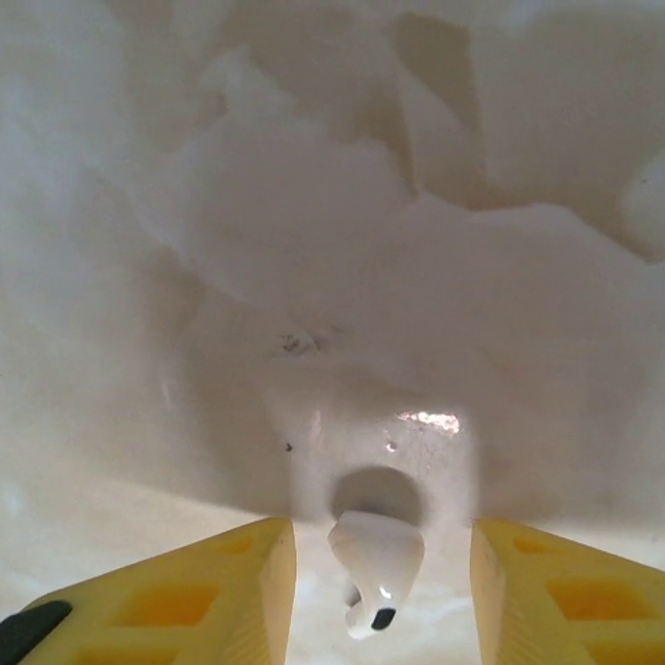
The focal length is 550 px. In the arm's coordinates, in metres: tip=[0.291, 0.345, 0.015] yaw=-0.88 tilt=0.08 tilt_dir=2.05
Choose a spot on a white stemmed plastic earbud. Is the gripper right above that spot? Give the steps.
White stemmed plastic earbud: at (381, 550)
Where the gripper would land: (383, 542)
Offset right in the image ≈ 0.000 m
Offset up in the image ≈ -0.001 m
Image right, in the arm's axes = (cos(yaw), sin(yaw)) = (cos(-0.88), sin(-0.88)) = (0.637, -0.771)
Image up, in the arm's axes = (-sin(yaw), cos(yaw)) = (0.771, 0.637)
Move = offset right * image right + offset up * image up = 0.000 * (0.637, -0.771) + (-0.001) * (0.771, 0.637) = (-0.001, -0.001) m
Goal = tip + move = (0.291, 0.345) + (-0.001, -0.001) = (0.290, 0.344) m
Distance to move = sqrt((-0.001)^2 + (-0.001)^2) = 0.001 m
Lined up (within 0.02 m)? 0.001 < 0.02, so yes
